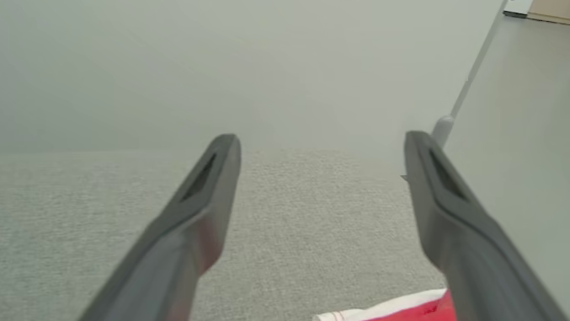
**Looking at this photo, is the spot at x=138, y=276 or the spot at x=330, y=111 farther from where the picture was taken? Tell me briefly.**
My answer is the spot at x=330, y=111.

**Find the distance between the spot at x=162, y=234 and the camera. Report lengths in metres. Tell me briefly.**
Around 0.078 metres.

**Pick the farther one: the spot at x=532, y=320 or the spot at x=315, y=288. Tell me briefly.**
Looks like the spot at x=315, y=288.

